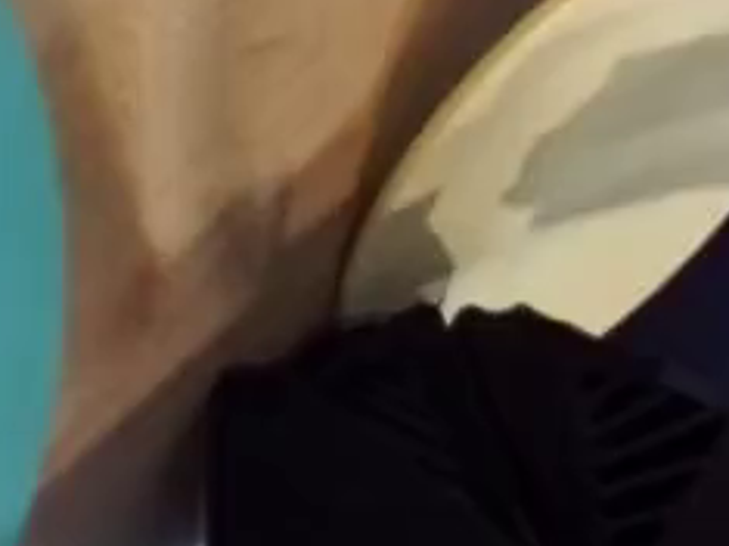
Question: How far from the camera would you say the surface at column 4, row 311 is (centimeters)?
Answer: 8.1 centimeters.

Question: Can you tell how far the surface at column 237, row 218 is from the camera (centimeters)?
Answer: 13.7 centimeters.

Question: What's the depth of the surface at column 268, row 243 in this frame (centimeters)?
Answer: 15.4 centimeters.

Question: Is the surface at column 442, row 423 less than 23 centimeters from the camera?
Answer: Yes.

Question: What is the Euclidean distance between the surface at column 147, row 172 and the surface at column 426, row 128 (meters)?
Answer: 0.078 meters.

